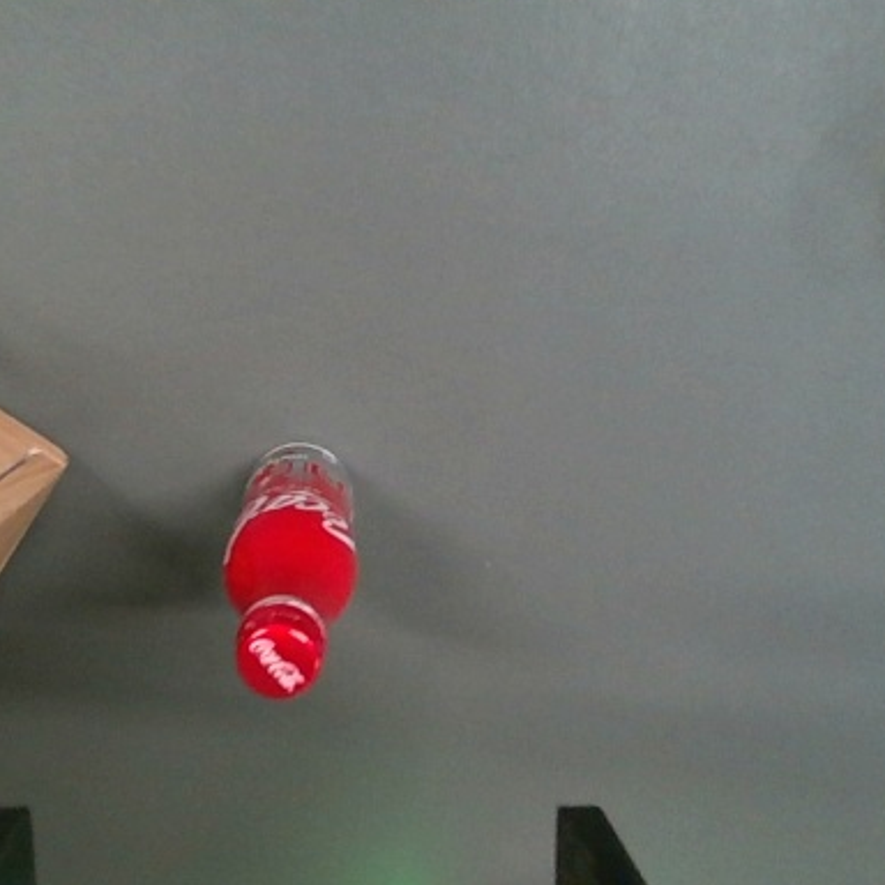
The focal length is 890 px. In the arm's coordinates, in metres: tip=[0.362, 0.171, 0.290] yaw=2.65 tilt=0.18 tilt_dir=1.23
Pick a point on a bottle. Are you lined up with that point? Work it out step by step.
Bottle: pixel (291, 547)
Spot straight below the gripper: (301, 485)
Offset right in the picture ≈ -0.003 m
Offset up in the picture ≈ -0.013 m
Picture right, in the arm's axes = (cos(yaw), sin(yaw)) = (cos(2.65), sin(2.65)) = (-0.882, 0.472)
Picture up, in the arm's axes = (-sin(yaw), cos(yaw)) = (-0.472, -0.882)
Move = offset right * picture right + offset up * picture up = -0.003 * (-0.882, 0.472) + (-0.013) * (-0.472, -0.882) = (0.009, 0.010) m
Goal = tip + move = (0.362, 0.171) + (0.009, 0.010) = (0.371, 0.181) m
Distance to move = sqrt(0.009^2 + 0.010^2) = 0.013 m
Lined up (within 0.02 m)? 0.013 < 0.02, so yes
